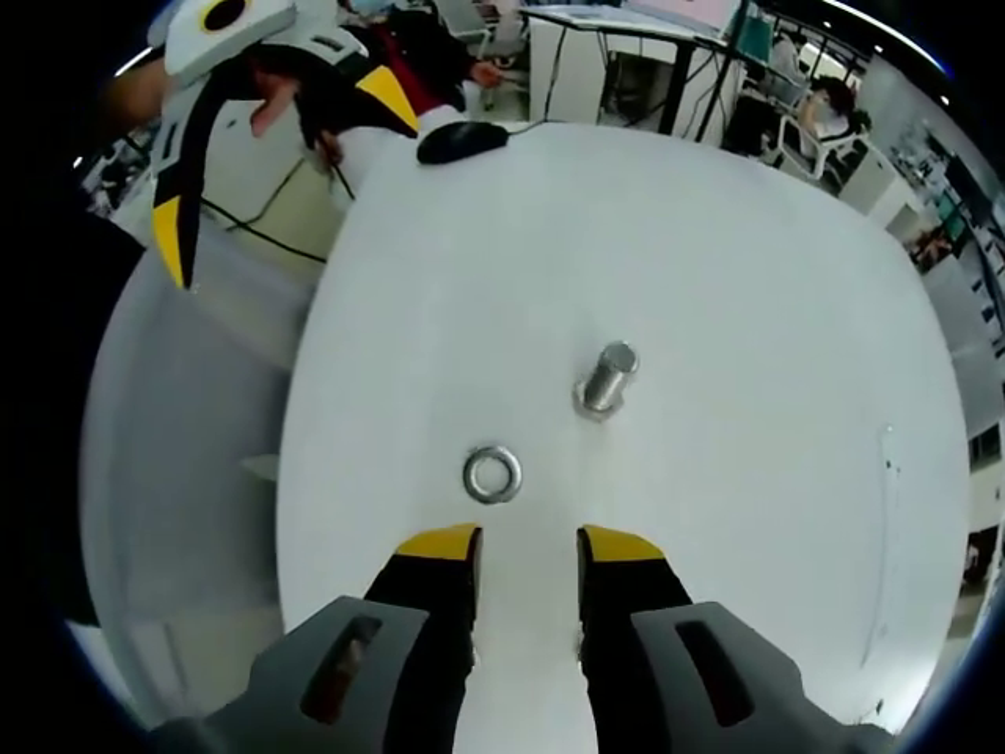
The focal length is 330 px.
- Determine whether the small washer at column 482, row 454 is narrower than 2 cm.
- No.
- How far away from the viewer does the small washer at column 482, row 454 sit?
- 8 in.
